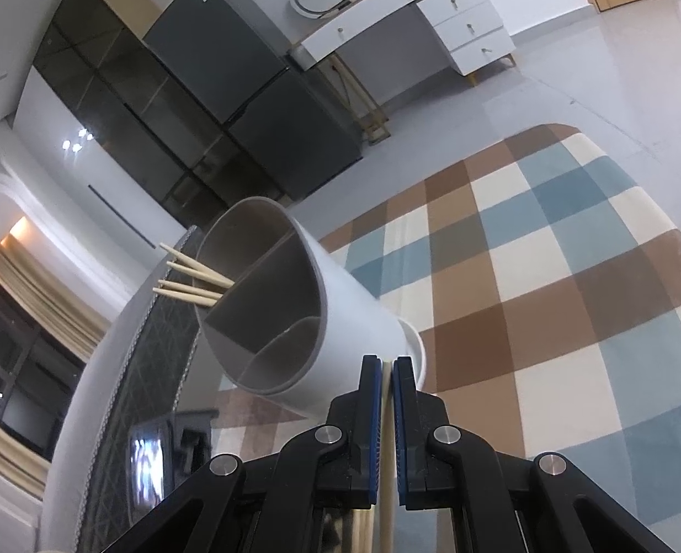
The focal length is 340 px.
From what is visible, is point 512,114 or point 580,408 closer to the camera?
point 580,408

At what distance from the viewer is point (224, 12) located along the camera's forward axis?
1.222 metres

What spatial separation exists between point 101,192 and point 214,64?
1.419 m

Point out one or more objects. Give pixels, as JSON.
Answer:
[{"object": "holder", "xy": [289, 320]}]

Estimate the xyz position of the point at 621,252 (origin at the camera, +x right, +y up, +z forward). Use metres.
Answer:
(0.211, 0.019, 0.192)

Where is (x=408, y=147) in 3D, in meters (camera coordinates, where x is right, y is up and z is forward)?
(0.306, 0.606, 1.485)

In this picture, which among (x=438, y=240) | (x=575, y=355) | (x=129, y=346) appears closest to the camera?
(x=575, y=355)

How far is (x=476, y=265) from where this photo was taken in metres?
0.295

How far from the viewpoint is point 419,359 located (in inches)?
9.97

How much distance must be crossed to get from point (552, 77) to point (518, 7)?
90.7 cm

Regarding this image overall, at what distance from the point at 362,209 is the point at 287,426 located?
3.719 ft

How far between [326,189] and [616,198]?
167.6 centimetres

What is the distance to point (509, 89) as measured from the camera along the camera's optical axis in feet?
4.119

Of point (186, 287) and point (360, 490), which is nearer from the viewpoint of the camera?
point (360, 490)

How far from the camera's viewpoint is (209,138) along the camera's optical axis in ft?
5.891

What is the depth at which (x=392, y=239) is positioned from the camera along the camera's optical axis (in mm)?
415

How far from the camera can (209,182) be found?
2.007 metres

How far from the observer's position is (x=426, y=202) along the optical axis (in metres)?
0.416
